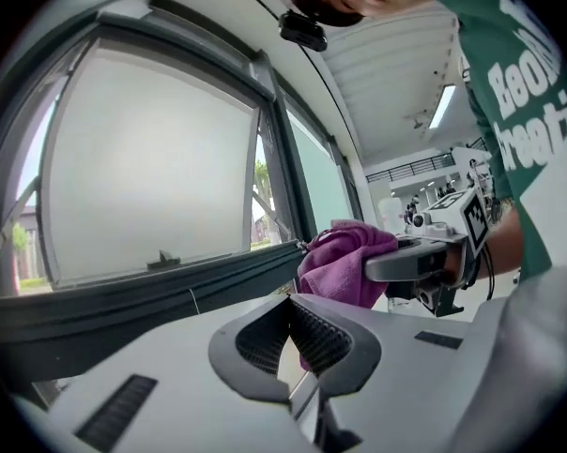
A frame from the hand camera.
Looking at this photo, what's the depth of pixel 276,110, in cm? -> Maybe 56.6 cm.
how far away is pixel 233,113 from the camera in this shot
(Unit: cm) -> Roughly 51.4 cm.
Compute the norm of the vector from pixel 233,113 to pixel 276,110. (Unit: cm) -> I get 20.4 cm.
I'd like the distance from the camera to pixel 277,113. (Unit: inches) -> Approximately 22.3 in.
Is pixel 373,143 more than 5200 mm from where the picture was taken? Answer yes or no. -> no
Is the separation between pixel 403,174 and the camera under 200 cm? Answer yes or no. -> no
